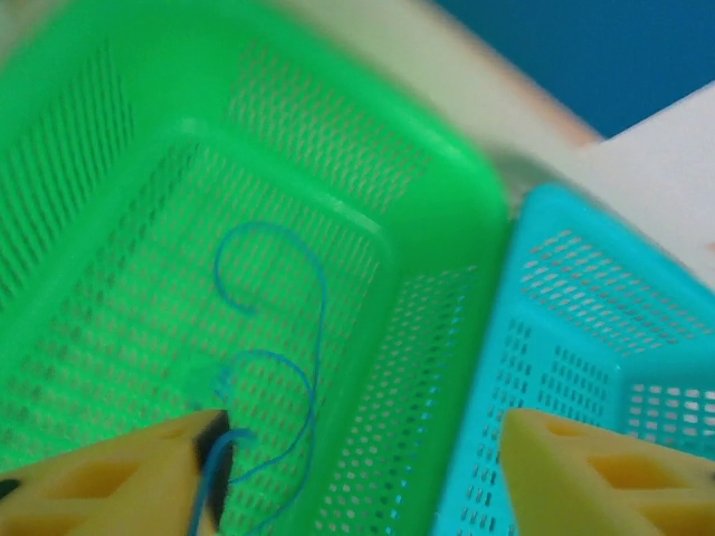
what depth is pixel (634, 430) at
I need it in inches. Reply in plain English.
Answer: The camera sees pixel (634, 430) at a depth of 14.8 inches.
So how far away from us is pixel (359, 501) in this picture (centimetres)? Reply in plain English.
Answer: Pixel (359, 501) lies at roughly 25.0 centimetres from the camera.
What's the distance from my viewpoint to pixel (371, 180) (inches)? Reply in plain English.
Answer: The estimated depth of pixel (371, 180) from the camera is 12.1 inches.
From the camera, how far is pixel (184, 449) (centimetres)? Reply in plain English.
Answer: The camera is separated from pixel (184, 449) by 7.4 centimetres.
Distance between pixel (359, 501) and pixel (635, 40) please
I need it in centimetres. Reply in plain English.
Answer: As the crow flies, pixel (359, 501) to pixel (635, 40) is 28.7 centimetres.
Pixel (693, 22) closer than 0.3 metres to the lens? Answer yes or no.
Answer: yes
